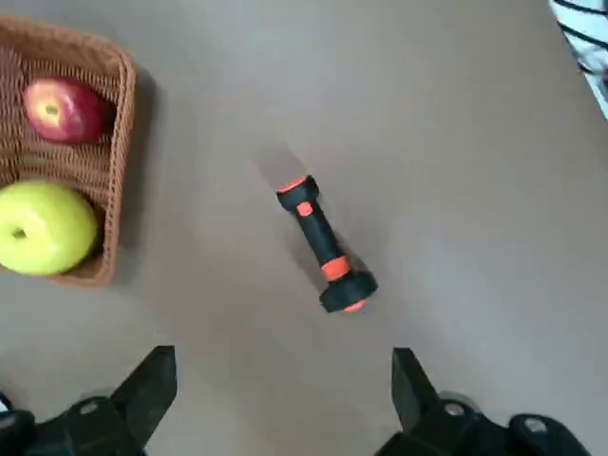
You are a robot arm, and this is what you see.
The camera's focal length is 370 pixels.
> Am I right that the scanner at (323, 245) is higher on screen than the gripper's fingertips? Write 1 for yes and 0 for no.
1
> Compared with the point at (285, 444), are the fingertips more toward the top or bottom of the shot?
top
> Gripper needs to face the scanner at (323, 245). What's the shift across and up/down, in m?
0.024 right, 0.001 up
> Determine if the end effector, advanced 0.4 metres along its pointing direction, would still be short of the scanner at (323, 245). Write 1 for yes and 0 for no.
0
